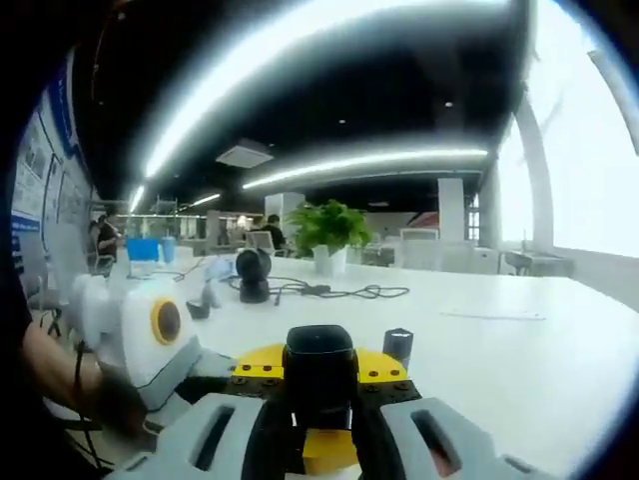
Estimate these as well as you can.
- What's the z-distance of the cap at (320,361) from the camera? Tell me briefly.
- 9cm or so.
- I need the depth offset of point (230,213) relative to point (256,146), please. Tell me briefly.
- 164cm more distance.
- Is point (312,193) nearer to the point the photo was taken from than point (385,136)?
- no
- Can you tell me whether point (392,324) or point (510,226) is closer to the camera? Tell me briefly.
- Point (392,324) sits closer.
